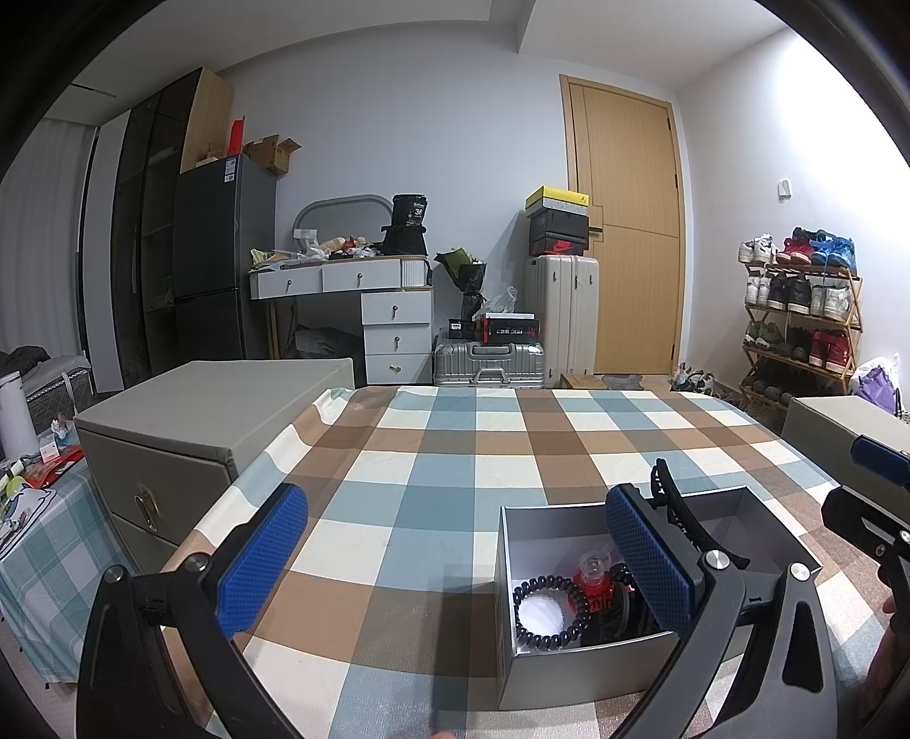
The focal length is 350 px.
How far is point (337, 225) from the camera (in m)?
1.841
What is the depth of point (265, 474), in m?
0.301
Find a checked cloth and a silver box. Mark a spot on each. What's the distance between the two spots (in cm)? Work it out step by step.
Checked cloth: at (374, 637), depth ≈ 15.9 cm
Silver box: at (459, 362), depth ≈ 147.1 cm
Difference in the image plane ≈ 25.7 cm
Depth difference = 147.1 - 15.9 = 131.2 cm
Total distance = sqrt(difference in the image plane^2 + depth difference^2) = sqrt(25.7^2 + 131.2^2) = 133.7 cm
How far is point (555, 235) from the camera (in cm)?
160.6
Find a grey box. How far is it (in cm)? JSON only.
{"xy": [545, 540], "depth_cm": 19.2}
